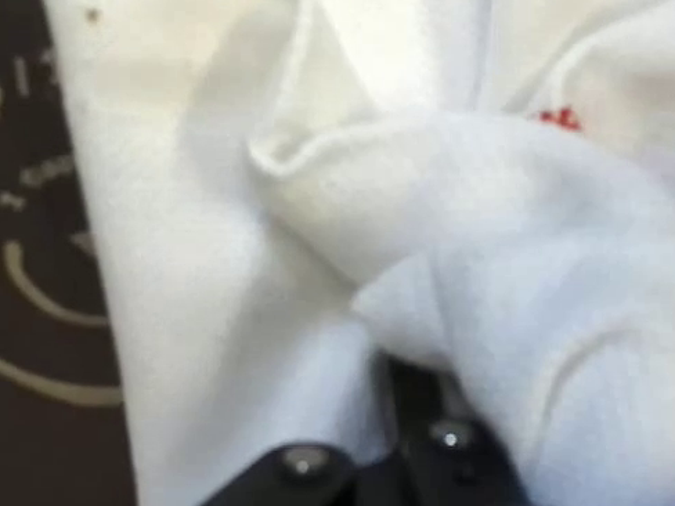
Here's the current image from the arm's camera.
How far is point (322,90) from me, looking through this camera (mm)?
151 millimetres
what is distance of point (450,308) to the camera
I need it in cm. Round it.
14 centimetres
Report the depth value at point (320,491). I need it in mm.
117 millimetres
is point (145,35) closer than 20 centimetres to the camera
yes
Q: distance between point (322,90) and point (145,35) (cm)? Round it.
3 centimetres
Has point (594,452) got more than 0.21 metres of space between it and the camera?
no
